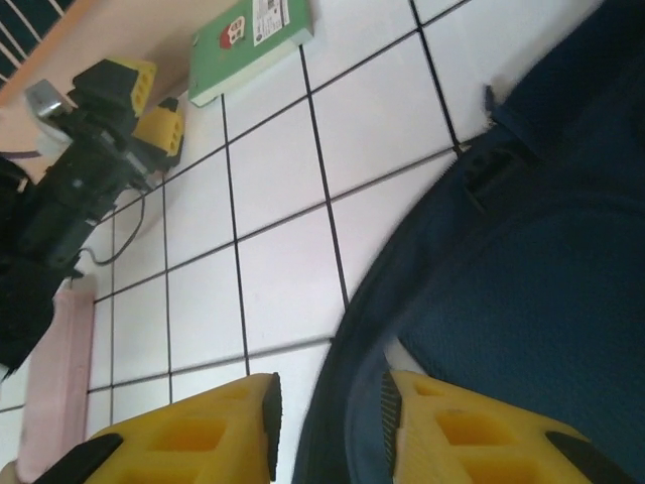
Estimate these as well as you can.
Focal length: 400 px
the large dark navy fabric backpack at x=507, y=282 lateral side relative to the gripper = right
approach-axis distance from the gripper tips to the large dark navy fabric backpack = 5.9 centimeters
